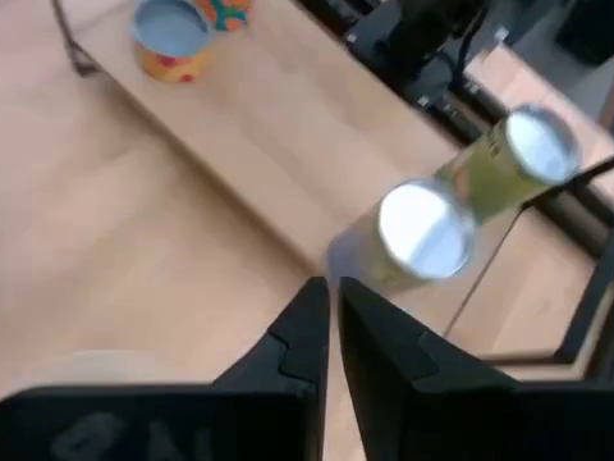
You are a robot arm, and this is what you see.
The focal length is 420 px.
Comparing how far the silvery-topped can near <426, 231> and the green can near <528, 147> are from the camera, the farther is the green can.
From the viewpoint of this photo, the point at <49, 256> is 0.319 m away.
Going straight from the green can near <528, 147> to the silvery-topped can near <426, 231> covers 0.121 m.
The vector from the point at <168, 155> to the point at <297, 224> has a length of 0.140 m.
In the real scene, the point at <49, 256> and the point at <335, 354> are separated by 0.248 m, point to point.
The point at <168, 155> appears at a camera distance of 0.376 m.
